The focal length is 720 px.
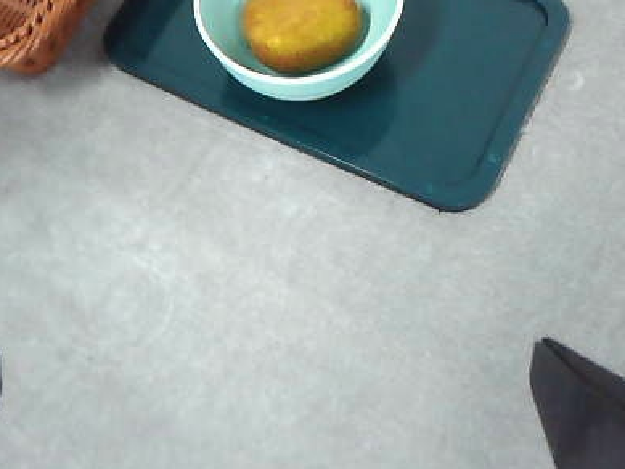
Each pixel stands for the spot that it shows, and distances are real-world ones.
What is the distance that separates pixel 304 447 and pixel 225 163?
0.17m

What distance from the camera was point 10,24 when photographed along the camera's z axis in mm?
471

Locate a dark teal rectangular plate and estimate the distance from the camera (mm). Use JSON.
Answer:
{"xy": [479, 95], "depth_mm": 442}

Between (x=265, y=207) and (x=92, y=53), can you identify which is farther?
(x=92, y=53)

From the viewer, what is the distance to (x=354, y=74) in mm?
404

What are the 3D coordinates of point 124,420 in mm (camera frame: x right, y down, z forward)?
(-100, 99, 387)

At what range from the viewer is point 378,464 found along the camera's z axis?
37.5cm

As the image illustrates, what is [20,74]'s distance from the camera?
464 millimetres

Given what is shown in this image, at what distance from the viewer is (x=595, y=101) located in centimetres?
44.2

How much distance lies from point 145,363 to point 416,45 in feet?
0.83

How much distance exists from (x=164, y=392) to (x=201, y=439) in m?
0.03

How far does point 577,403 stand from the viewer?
4.33 inches

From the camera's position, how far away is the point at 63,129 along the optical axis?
0.45 metres

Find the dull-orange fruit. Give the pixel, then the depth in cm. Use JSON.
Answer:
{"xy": [301, 21], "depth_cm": 41.1}

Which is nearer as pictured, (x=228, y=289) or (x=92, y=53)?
(x=228, y=289)

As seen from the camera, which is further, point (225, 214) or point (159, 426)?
point (225, 214)

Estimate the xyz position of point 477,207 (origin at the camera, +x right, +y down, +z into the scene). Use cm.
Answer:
(9.4, -1.5, 42.2)

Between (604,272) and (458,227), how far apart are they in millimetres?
79

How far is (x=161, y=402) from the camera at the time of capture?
1.278 feet
